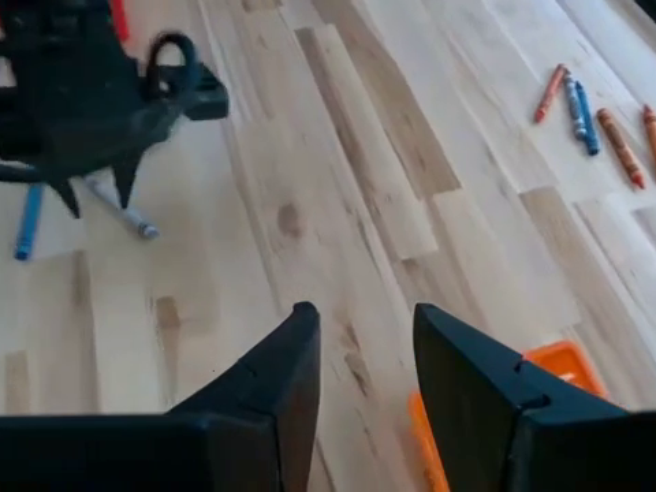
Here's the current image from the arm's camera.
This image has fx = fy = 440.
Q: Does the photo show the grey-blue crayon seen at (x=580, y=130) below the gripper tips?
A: Nope.
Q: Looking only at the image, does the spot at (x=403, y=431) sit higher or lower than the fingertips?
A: In the image, the spot at (x=403, y=431) appears lower than the fingertips.
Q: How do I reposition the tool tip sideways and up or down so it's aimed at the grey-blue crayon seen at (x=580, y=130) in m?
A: 0.222 m to the right and 0.012 m up should do it.
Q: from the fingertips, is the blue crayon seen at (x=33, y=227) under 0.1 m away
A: nope
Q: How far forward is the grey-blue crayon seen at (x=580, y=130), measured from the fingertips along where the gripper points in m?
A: Looks like 0.331 m.
